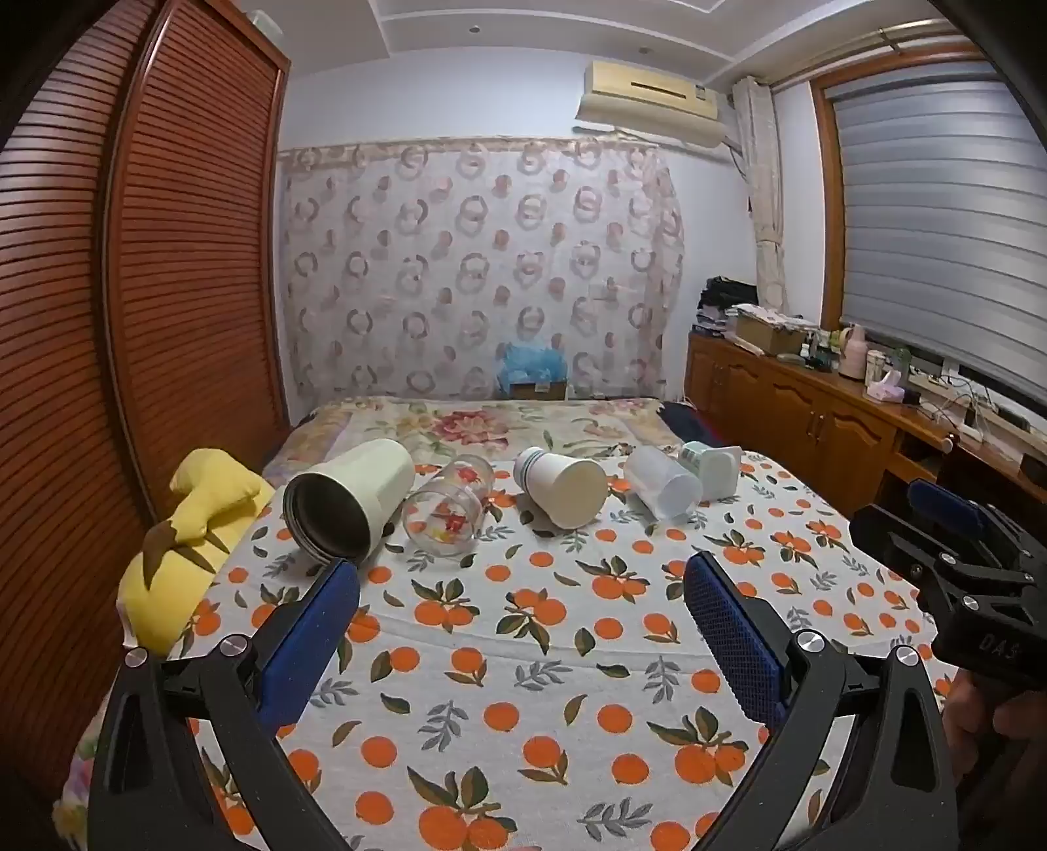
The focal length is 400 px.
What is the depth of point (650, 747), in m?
0.175
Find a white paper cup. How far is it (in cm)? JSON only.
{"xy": [563, 485], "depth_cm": 36.5}
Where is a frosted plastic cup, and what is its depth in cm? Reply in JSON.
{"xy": [661, 482], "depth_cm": 37.7}
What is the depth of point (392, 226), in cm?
188.4
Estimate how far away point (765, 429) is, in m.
1.645
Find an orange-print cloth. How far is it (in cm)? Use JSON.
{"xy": [524, 655], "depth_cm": 24.5}
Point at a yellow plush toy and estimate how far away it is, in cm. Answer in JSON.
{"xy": [197, 524], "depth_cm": 43.3}
